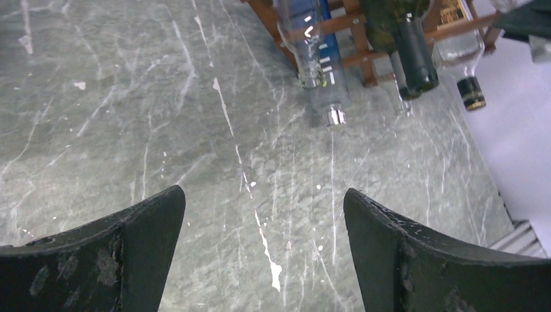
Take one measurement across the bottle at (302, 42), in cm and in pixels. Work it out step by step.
Real size ≈ 4.6 cm
Edge pixels: (285, 45), (322, 40)
Apparent size = √((322 − 285)² + (45 − 40)²) = 37 px
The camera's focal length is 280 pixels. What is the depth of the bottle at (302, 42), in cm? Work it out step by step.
Depth = focal length × real size ÷ apparent size = 280 × 4.6 ÷ 37 = 34.8 cm
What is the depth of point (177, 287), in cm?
33.4
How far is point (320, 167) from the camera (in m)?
0.470
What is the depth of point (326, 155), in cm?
48.3
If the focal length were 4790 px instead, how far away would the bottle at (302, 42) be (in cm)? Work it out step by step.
Depth = focal length × real size ÷ apparent size = 4790 × 4.6 ÷ 37 = 595.5 cm
